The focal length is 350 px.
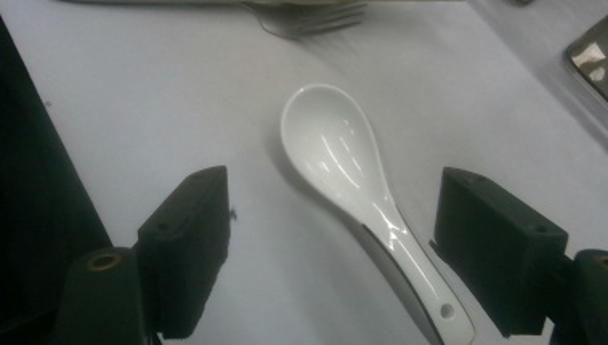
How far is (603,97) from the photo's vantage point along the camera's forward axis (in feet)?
0.64

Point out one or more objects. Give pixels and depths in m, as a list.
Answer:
- glossy white ceramic spoon [347,182]: 0.161 m

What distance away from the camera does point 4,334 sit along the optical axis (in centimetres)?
17.4

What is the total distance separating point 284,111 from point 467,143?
0.328ft

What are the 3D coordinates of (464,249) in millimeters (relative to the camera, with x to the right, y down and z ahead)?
(40, 19, 88)

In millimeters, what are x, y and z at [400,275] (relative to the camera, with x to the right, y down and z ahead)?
(44, 47, 161)

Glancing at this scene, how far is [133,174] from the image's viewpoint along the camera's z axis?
0.17 m

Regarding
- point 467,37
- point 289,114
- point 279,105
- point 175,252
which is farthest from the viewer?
point 467,37

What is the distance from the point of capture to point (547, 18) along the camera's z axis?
212mm

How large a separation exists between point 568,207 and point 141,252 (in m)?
0.20

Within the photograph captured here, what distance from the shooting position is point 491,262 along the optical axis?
0.258 feet

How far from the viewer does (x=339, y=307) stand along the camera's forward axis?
0.16 metres

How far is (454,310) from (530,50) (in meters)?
0.16

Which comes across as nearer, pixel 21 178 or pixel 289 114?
pixel 289 114

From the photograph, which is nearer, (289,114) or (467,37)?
(289,114)

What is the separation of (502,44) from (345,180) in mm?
134

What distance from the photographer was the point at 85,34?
185 millimetres

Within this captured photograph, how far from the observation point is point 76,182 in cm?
16.6
